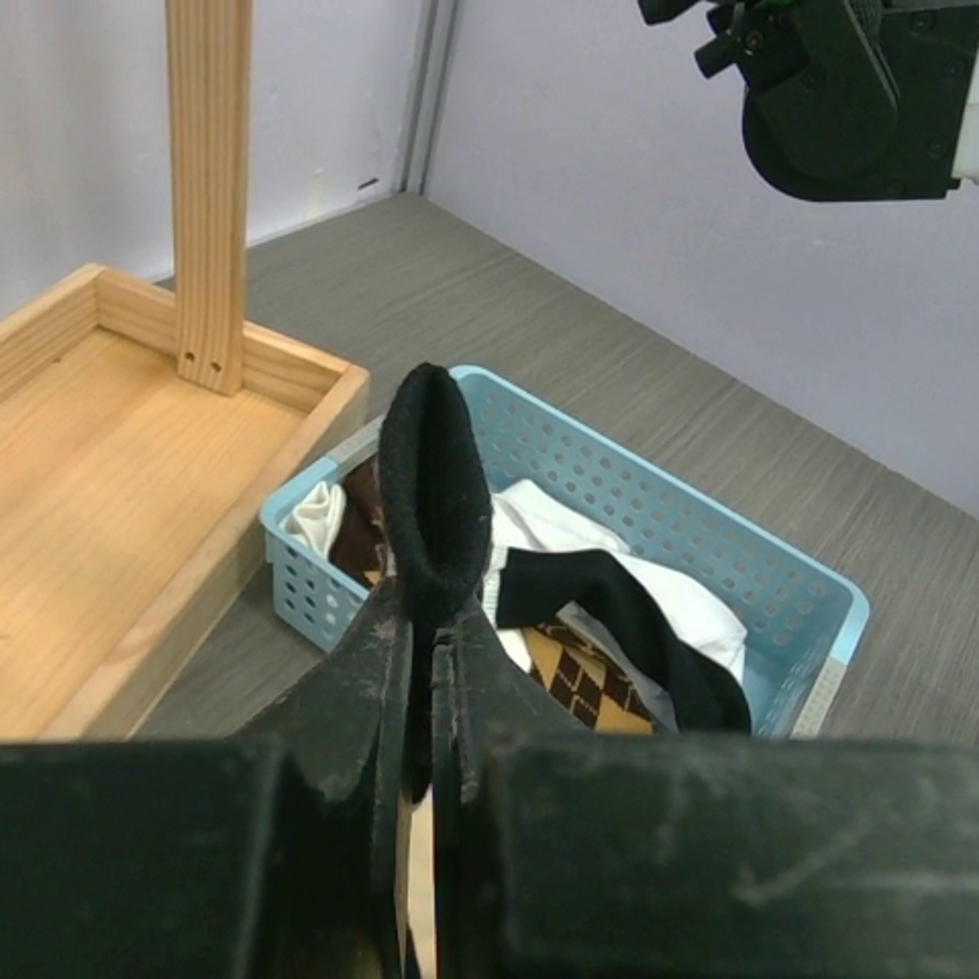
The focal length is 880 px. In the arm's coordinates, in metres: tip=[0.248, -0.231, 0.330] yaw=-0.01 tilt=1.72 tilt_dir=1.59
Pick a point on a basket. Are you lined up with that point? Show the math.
Basket: at (798, 602)
Spot straight below the gripper: (419, 600)
Gap right in the image ≈ 0.264 m
Gap up in the image ≈ 0.256 m
Image right, in the arm's axes = (cos(yaw), sin(yaw)) = (cos(-0.01), sin(-0.01)) = (1.000, -0.010)
Image up, in the arm's axes = (-sin(yaw), cos(yaw)) = (0.010, 1.000)
Move = gap right × image right + gap up × image up = 0.264 × (1.000, -0.010) + 0.256 × (0.010, 1.000) = (0.267, 0.253) m
New position = tip + move = (0.248, -0.231) + (0.267, 0.253) = (0.515, 0.022) m
Length of the move = √(0.267² + 0.253²) = 0.368 m
Lined up (within 0.02 m)? 0.368 ≥ 0.02, so no
